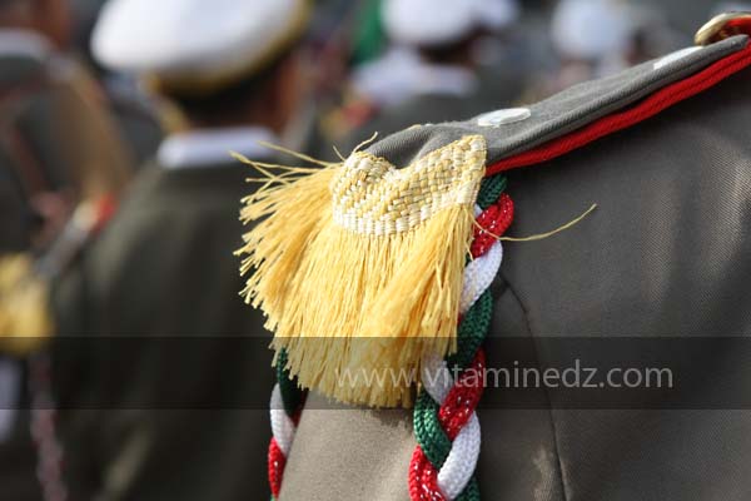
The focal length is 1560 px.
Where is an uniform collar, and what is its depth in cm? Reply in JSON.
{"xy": [213, 147], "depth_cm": 147.2}
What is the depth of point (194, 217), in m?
1.44
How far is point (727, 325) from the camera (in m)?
0.73
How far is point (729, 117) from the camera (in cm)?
75.7
